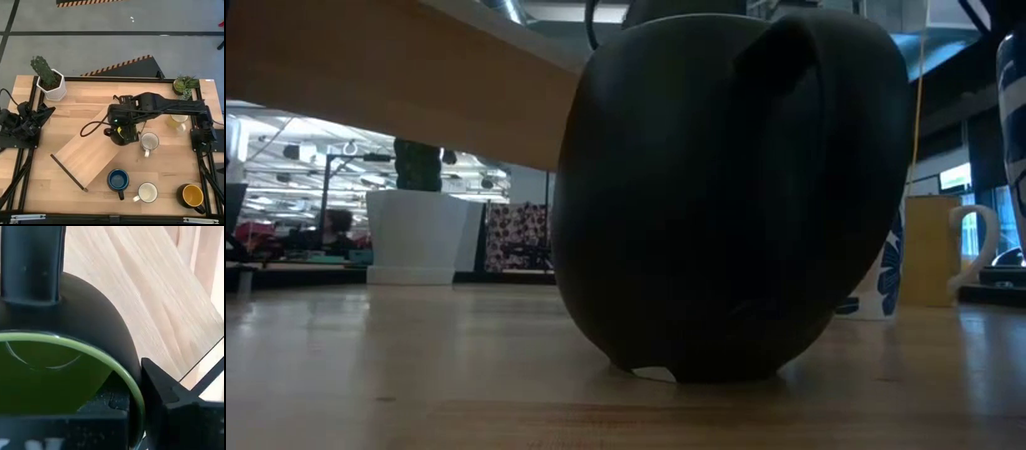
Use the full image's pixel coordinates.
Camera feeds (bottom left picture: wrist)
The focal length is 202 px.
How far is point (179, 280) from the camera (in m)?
0.22
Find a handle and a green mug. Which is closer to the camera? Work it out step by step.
Handle: pixel (32, 263), depth ≈ 6.9 cm
Green mug: pixel (35, 369), depth ≈ 13.9 cm
Compare the depths: 6.9 < 13.9
Answer: handle
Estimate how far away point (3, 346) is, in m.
0.13
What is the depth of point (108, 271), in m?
0.20
